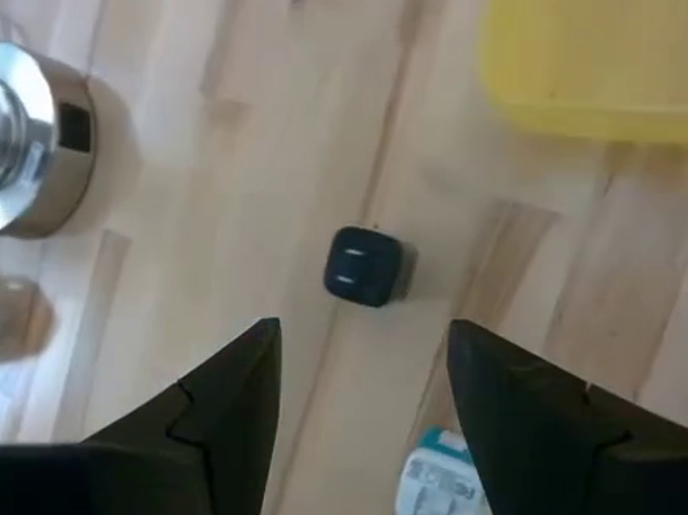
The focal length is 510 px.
Would moving the gripper 0.17 m in its pointing direction leave it still before the small black cube at pixel (x=366, y=267)?
Answer: Nope.
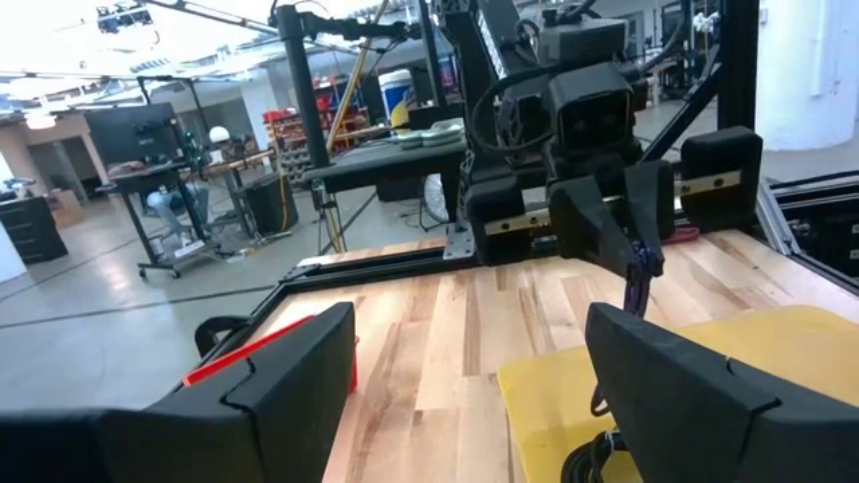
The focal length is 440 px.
Would moving the gripper 0.2 m in its pointing direction leave it still before the strip at pixel (x=643, y=262)?
Answer: Nope.
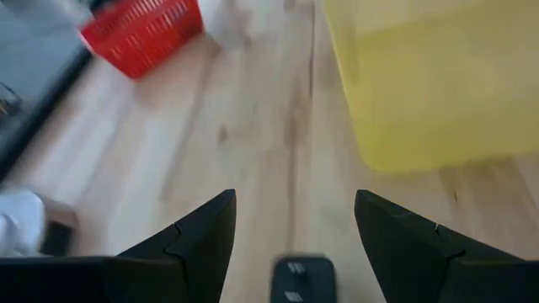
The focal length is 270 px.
Would moving the gripper 0.13 m in its pointing direction leave it still before the red basket at pixel (x=144, y=34)?
Answer: Yep.
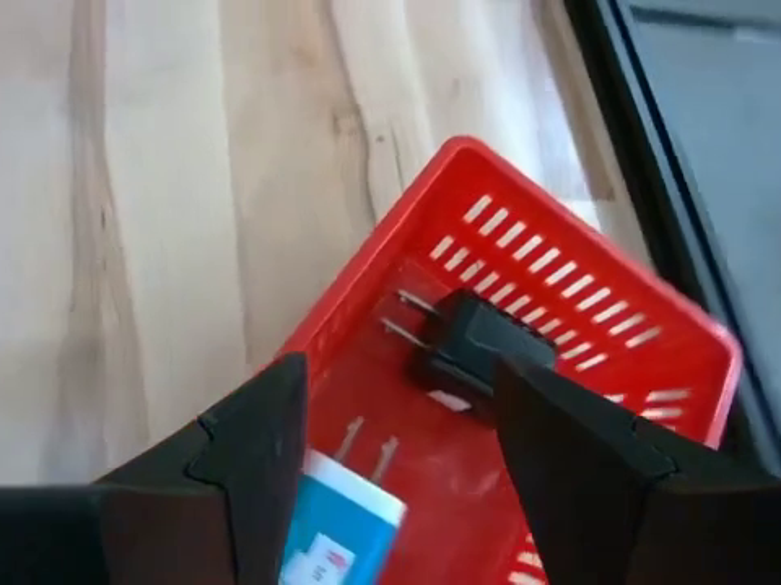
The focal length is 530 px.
Would moving the gripper 0.14 m in its pointing direction leave it still before the red basket at pixel (x=542, y=309)?
Answer: Nope.
